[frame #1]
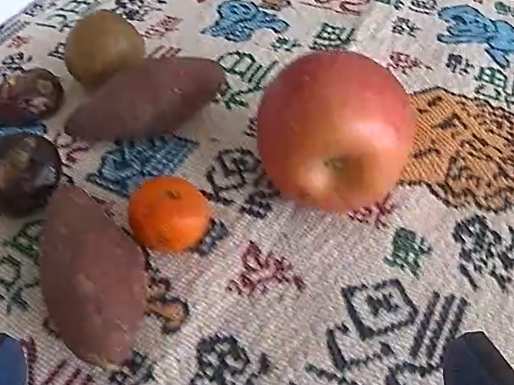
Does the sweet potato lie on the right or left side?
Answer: Left
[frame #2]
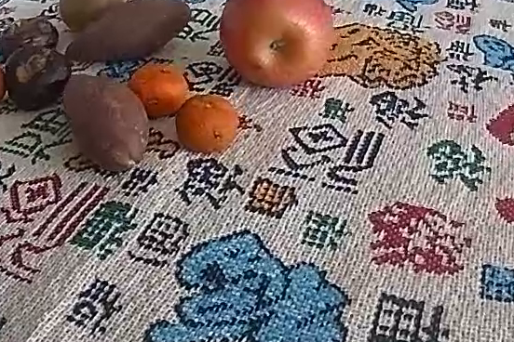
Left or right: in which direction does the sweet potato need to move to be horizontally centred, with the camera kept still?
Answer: Right
